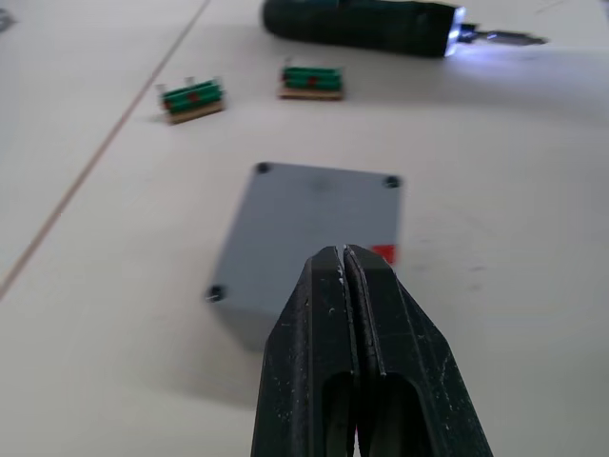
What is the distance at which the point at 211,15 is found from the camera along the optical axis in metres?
0.379

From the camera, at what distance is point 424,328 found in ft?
0.215

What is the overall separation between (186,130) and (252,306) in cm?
18.7

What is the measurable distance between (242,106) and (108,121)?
0.107m

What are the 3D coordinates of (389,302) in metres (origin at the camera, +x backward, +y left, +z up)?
(-0.069, -0.016, -0.014)

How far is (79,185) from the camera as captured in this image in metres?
0.258

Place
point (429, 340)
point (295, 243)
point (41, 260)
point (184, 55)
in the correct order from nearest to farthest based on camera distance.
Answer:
1. point (429, 340)
2. point (295, 243)
3. point (41, 260)
4. point (184, 55)

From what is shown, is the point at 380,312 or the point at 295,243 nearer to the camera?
the point at 380,312

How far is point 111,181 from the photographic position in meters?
0.258

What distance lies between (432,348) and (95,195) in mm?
253

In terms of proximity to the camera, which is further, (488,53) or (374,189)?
(488,53)

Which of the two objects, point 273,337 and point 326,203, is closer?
point 273,337

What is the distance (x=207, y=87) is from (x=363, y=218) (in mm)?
186

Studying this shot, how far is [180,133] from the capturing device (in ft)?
0.918

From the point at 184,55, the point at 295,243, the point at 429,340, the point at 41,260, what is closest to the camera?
the point at 429,340

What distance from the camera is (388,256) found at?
14.8 centimetres

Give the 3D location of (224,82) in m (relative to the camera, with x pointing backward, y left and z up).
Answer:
(-0.312, 0.066, 0.121)

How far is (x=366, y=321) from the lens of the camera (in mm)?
66

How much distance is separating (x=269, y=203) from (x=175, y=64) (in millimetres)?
236

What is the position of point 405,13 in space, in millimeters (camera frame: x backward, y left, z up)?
(-294, -82, 169)

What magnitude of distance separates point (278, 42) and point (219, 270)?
0.873ft

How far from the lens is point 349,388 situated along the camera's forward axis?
0.058 m

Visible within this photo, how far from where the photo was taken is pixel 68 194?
254 mm
